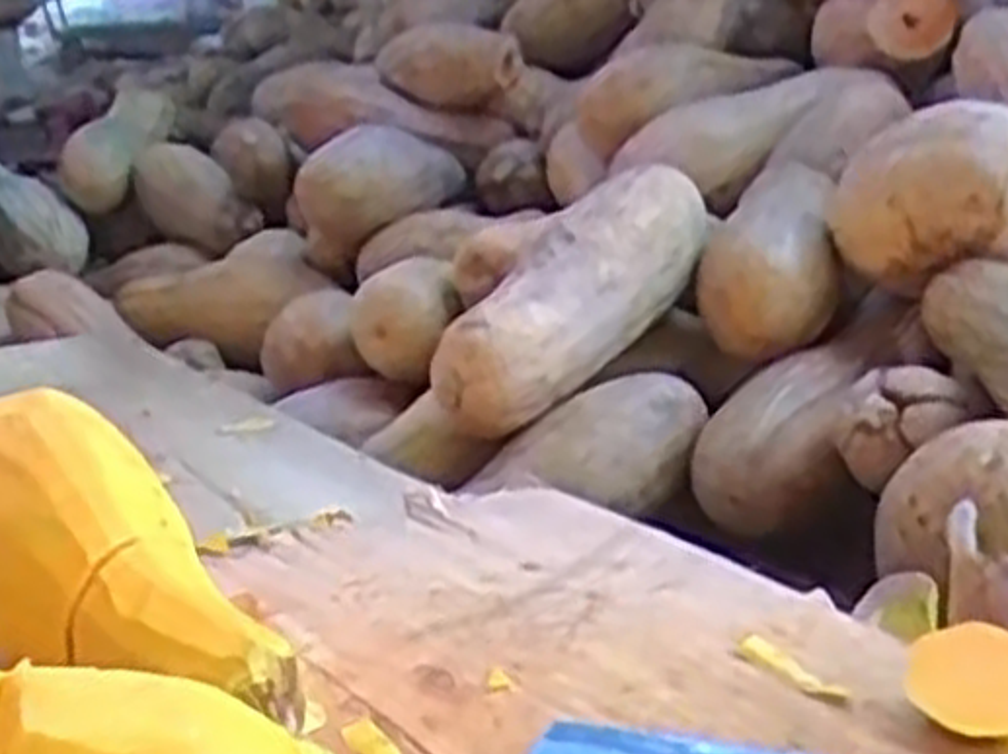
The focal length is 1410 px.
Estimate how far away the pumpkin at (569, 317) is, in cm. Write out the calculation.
Edge pixels: (450, 412), (691, 181)
Actual span ~ 28.1 cm
Span in pixels = sqrt((691 - 450)**2 + (412 - 181)**2) = 334 px
Distance = focal length * actual span / span in pixels = 1410 * 28.1 / 334 = 118.6 cm
